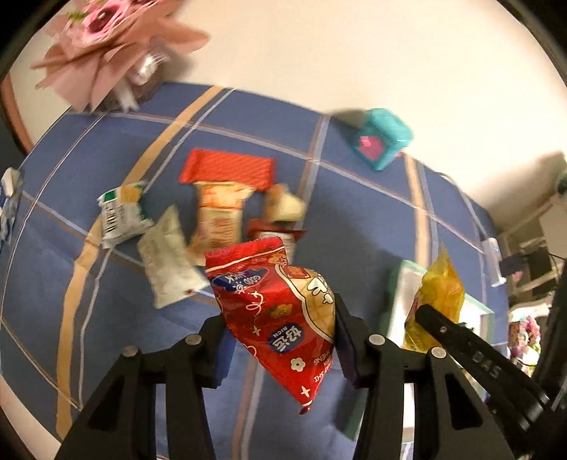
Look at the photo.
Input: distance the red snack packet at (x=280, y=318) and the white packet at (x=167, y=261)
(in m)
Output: approximately 0.134 meters
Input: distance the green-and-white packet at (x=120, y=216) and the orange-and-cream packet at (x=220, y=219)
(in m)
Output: approximately 0.117 meters
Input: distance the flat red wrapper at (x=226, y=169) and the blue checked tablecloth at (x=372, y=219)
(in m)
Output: approximately 0.208 meters
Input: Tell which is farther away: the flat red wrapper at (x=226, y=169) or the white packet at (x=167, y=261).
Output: the flat red wrapper
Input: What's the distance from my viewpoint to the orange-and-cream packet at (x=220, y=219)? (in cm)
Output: approximately 20.0 centimeters
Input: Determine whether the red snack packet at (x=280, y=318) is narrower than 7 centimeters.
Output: yep
